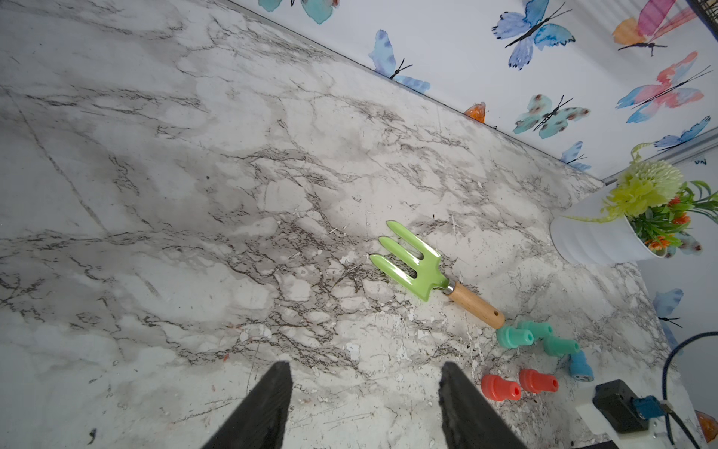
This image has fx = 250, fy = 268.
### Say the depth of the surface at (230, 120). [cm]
Maybe 28.6 cm.

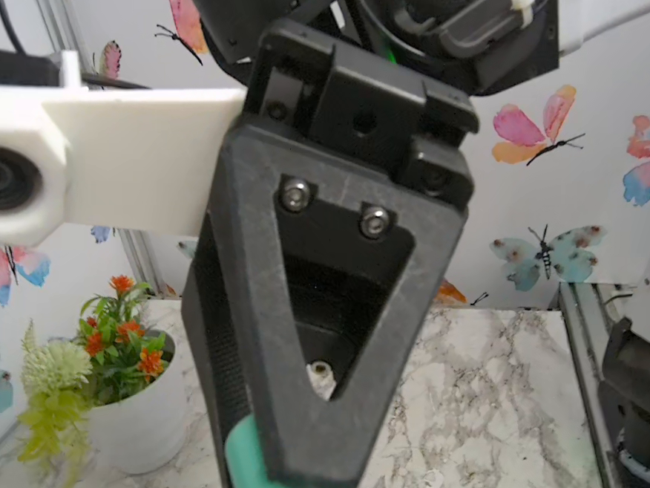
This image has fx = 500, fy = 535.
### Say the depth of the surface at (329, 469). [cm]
Maybe 8.5 cm.

